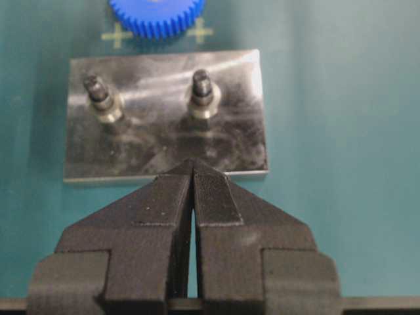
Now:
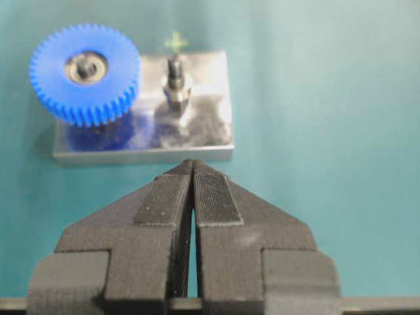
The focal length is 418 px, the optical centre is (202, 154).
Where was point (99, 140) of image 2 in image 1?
[114, 163]
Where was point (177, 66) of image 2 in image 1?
[204, 85]
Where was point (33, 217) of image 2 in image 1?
[45, 247]
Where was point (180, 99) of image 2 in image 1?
[207, 116]
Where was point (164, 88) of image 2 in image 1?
[188, 104]
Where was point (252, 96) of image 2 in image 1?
[288, 101]
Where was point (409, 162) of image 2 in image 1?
out of view
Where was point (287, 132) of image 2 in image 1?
[329, 147]
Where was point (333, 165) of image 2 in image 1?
[381, 188]
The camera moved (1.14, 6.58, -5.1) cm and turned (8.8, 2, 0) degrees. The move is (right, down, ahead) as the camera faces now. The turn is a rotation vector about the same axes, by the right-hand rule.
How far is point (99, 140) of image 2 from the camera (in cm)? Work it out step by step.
Match in image 1: (114, 163)
Lens distortion: small
Without the rotation = (114, 163) rotated by (-8.8, -2, 0) degrees = (97, 228)
Shift in y = 228 - 140 = 88 px
Pixels from centre = 228 - 154 = 74 px
Depth = (focal length * move down - pixels from centre * move ahead) / shift = (418 * 6.58 - 74 * (-5.1)) / 88 = (2750.44 - (-377.4)) / 88 = 3127.84 / 88 = 35.5 cm
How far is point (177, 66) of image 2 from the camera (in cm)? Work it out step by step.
Match in image 1: (204, 85)
Lens distortion: small
Without the rotation = (204, 85) rotated by (-8.8, -2, 0) degrees = (189, 150)
Shift in y = 150 - 66 = 84 px
Pixels from centre = 150 - 154 = -4 px
Depth = (focal length * move down - pixels from centre * move ahead) / shift = (418 * 6.58 - (-4) * (-5.1)) / 84 = (2750.44 - 20.4) / 84 = 2730.04 / 84 = 32.5 cm
